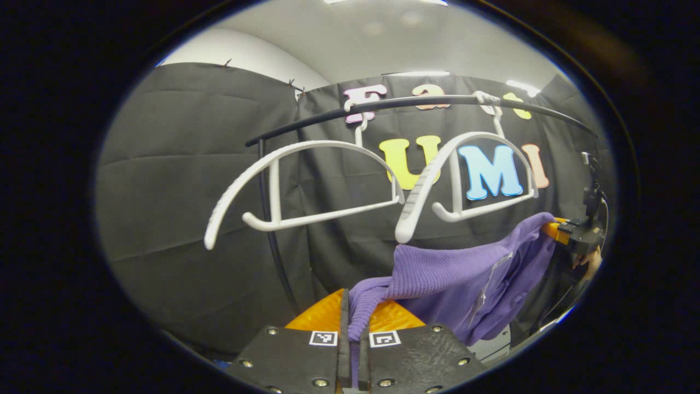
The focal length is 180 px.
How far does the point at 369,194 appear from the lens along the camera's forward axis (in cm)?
84.9

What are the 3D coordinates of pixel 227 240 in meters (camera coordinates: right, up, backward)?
(-0.540, -0.205, -0.611)

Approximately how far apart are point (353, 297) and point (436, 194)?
73.3cm

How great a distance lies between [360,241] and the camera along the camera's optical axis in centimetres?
85.5

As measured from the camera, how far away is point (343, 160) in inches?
35.78

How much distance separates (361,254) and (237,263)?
0.615 meters

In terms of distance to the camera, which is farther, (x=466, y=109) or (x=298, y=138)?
(x=298, y=138)

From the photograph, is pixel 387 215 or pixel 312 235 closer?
pixel 387 215

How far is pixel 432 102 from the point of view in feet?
0.644

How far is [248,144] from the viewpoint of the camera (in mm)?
344

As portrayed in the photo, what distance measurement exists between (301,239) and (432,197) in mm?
730

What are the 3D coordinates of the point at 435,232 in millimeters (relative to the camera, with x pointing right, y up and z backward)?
(390, -171, -723)

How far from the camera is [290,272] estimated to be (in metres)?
0.841

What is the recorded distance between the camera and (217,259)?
547 millimetres

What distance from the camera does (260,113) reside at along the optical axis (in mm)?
802

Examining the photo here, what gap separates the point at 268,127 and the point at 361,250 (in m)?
0.933

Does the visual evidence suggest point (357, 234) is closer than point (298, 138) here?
Yes

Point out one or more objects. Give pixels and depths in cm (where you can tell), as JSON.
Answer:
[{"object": "rail", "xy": [415, 102], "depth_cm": 20.3}, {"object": "purple garment", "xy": [465, 273]}]
